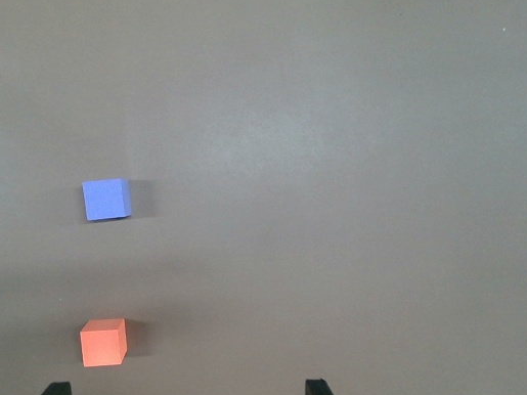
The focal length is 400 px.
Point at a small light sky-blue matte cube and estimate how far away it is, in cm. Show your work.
Position in the image: (106, 198)
Opposite edges: (85, 201), (129, 196)
Size in pixels = sqrt((129 - 85)^2 + (201 - 196)^2) = 44 px
Actual size ≈ 6.7 cm
Distance = focal length * actual size / size in pixels = 400 * 6.7 / 44 = 60.9 cm
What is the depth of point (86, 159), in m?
0.66
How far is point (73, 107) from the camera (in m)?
0.65
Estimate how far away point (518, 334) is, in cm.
71.8
